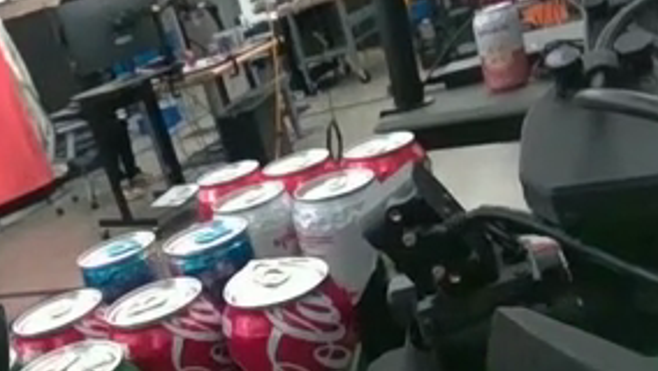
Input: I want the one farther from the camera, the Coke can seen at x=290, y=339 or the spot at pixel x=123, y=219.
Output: It's the spot at pixel x=123, y=219.
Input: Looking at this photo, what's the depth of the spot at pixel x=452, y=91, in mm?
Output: That's 1305 mm.
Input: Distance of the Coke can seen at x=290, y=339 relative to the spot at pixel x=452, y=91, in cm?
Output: Close to 101 cm.
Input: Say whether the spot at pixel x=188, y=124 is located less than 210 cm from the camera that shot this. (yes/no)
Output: no
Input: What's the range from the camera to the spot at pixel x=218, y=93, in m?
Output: Looks like 4.94 m.
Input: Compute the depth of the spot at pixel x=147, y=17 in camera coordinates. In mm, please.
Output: Its depth is about 4371 mm.
